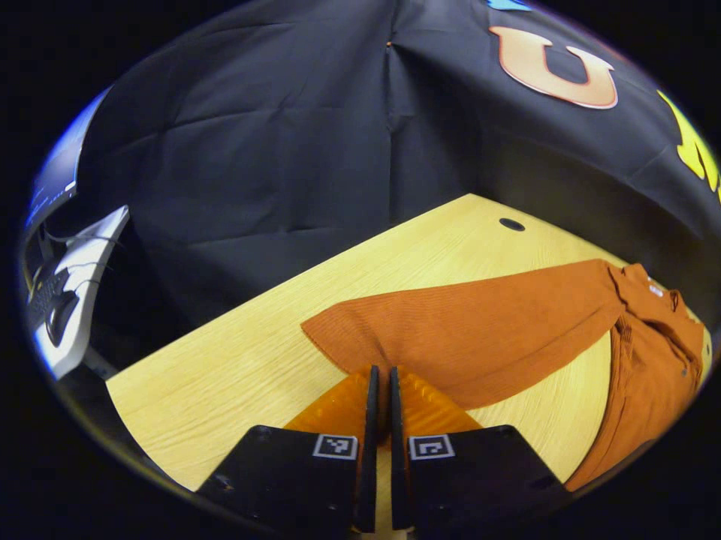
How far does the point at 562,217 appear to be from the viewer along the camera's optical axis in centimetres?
38.6

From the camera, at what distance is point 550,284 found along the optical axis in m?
0.220

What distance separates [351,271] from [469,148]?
1.528ft

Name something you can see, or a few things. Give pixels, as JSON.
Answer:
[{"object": "white stand", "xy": [80, 286]}]

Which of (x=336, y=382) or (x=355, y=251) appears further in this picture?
(x=355, y=251)

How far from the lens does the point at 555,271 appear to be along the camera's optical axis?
0.242 metres

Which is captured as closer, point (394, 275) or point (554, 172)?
point (394, 275)

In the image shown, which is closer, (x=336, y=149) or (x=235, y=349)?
(x=235, y=349)

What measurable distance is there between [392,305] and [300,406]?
0.117 meters

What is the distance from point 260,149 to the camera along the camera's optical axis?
46.0cm

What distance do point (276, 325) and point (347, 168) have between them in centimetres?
48.6

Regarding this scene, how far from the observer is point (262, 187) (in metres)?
0.512

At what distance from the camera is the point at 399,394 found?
10.5 cm

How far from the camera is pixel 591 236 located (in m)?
0.348

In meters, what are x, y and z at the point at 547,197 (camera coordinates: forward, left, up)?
(0.388, -0.405, 0.189)

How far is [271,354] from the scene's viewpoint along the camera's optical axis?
0.510ft

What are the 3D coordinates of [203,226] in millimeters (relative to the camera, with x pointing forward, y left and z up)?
(514, 406, 128)

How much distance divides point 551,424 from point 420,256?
0.766 feet
